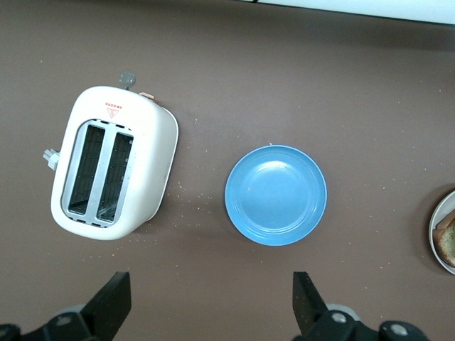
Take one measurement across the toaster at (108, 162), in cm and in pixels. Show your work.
Actual span ≈ 18.1 cm
Edges: (61, 149), (167, 178)
Span in the image = √((167 - 61)² + (178 - 149)²) = 110 px
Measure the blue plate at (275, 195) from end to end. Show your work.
Actual span ≈ 19.9 cm
Edges: (225, 195), (326, 195)
Span in the image = 326 - 225 = 101 px
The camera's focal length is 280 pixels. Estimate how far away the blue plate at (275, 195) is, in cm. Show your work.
Distance from the camera = focal length · actual span / span in the image = 280 · 19.9 / 101 = 55.2 cm
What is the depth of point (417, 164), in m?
0.564
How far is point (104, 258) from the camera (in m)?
0.562
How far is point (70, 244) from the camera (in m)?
0.558
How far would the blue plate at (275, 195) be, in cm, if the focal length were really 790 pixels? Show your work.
Distance from the camera = focal length · actual span / span in the image = 790 · 19.9 / 101 = 155.7 cm
